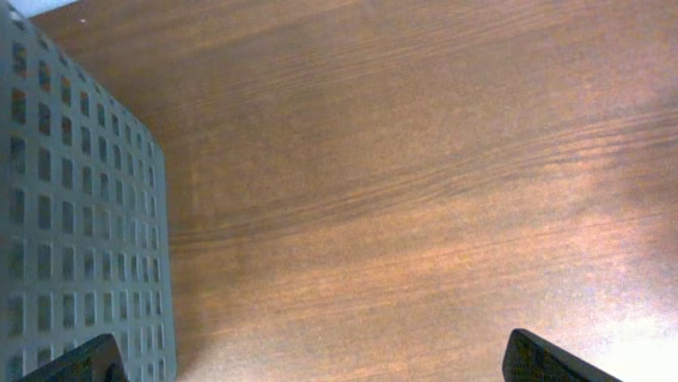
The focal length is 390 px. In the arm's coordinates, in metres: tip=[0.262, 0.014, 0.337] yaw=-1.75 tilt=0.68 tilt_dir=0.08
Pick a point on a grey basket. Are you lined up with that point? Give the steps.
Grey basket: at (66, 235)
Where the gripper would land if lowered straight down: (377, 306)
Offset right in the image ≈ -0.226 m
Offset up in the image ≈ 0.057 m
Image right, in the arm's axes = (cos(yaw), sin(yaw)) = (cos(-1.75), sin(-1.75)) = (-0.178, -0.984)
Image up, in the arm's axes = (-sin(yaw), cos(yaw)) = (0.984, -0.178)
Move = offset right × image right + offset up × image up = -0.226 × (-0.178, -0.984) + 0.057 × (0.984, -0.178) = (0.096, 0.212) m
New position = tip + move = (0.262, 0.014) + (0.096, 0.212) = (0.358, 0.226) m
Length of the move = √(0.096² + 0.212²) = 0.233 m
Lined up (within 0.02 m)? 0.233 ≥ 0.02, so no
